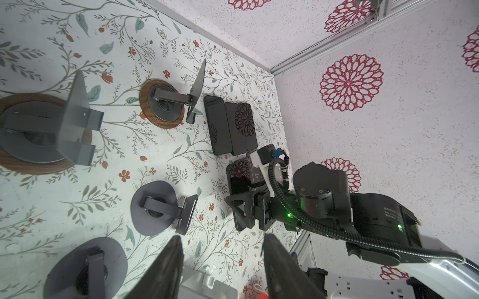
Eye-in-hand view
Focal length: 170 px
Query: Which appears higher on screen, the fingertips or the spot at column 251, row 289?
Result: the fingertips
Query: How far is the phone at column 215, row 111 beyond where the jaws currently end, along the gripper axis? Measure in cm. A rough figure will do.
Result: 37
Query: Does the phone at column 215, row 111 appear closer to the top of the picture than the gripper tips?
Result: yes
